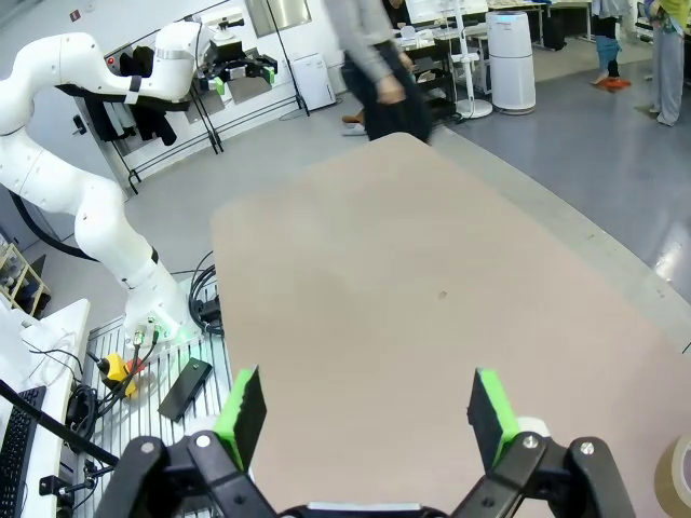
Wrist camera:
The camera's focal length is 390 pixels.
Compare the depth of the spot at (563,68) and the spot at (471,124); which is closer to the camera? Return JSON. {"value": "spot at (471,124)"}
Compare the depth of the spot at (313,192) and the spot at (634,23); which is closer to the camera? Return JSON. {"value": "spot at (313,192)"}
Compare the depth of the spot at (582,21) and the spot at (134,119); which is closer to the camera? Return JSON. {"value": "spot at (134,119)"}
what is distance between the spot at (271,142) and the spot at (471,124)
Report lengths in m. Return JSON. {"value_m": 1.85}
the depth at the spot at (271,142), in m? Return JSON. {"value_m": 3.51}
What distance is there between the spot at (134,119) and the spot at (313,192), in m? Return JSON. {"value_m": 3.36}
